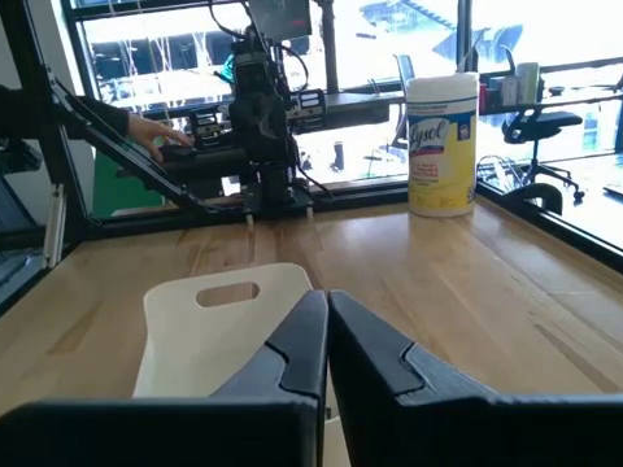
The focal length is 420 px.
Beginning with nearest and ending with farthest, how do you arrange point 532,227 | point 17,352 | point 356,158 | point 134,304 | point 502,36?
point 17,352, point 134,304, point 532,227, point 356,158, point 502,36

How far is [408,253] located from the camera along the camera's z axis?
22.56 inches

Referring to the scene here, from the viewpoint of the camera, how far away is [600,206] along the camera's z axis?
304.4cm

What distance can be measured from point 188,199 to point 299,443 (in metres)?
0.74

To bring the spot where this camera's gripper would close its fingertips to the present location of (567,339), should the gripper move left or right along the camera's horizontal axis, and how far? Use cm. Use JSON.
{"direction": "right", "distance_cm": 21.8}

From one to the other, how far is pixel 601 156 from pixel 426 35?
70.32 inches

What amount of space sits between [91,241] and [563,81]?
3959mm

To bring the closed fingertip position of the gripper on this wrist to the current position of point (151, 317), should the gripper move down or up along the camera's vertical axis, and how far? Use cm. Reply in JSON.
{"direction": "down", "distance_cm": 5.1}

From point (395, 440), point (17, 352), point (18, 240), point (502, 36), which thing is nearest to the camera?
point (395, 440)

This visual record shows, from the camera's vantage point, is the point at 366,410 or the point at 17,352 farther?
the point at 17,352

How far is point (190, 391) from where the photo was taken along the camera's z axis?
35.2cm

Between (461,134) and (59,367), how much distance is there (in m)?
0.59

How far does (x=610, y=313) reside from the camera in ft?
1.34

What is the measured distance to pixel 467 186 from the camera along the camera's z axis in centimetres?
67.1

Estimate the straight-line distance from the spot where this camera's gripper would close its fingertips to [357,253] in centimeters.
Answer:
48.2

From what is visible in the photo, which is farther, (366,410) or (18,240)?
(18,240)

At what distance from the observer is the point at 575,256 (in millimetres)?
522

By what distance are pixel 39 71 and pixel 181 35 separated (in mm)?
3046

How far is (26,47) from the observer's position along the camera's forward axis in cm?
61.4

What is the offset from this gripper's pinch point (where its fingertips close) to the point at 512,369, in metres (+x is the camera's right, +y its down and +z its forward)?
(0.156, 0.091, 0.240)

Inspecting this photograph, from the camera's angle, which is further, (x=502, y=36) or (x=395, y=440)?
(x=502, y=36)

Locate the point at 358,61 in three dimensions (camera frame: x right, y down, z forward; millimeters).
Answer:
(383, -1408, 3497)

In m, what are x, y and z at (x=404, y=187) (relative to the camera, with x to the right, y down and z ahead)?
(0.171, -0.085, 0.797)

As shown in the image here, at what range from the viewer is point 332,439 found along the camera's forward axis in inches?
11.32

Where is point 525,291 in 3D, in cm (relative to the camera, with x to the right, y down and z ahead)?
(22.5, 6.1, 45.9)

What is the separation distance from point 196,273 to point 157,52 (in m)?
3.30

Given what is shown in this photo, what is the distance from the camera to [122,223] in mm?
762
